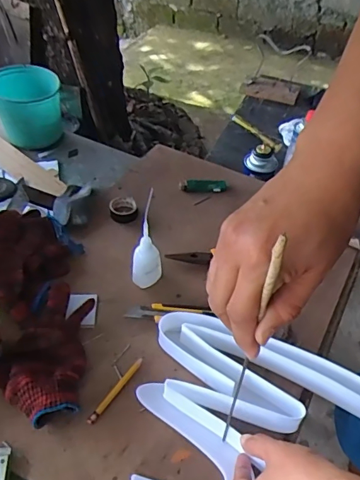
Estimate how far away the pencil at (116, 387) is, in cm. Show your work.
Edge pixels: (141, 359), (89, 423)
True size across the line of sight: about 9.8 cm
Size in the image = sqrt((141 - 89)^2 + (423 - 359)^2) = 82 px
Focal length: about 460 px
Depth = focal length * true size / size in the image = 460 * 9.8 / 82 = 55.0 cm
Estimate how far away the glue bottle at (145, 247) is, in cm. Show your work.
Edge pixels: (151, 189), (151, 287)
True size across the line of sight: about 13.1 cm
Size in the image = 287 - 189 = 98 px
Depth = focal length * true size / size in the image = 460 * 13.1 / 98 = 61.5 cm
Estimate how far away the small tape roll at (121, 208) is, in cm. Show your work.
Edge pixels: (109, 210), (138, 210)
True size across the line of sight: about 4.8 cm
Size in the image = 138 - 109 = 29 px
Depth = focal length * true size / size in the image = 460 * 4.8 / 29 = 76.1 cm
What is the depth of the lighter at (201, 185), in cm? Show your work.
Edge pixels: (180, 186), (227, 186)
True size across the line of sight: about 8.2 cm
Size in the image = 227 - 180 = 47 px
Depth = focal length * true size / size in the image = 460 * 8.2 / 47 = 80.3 cm
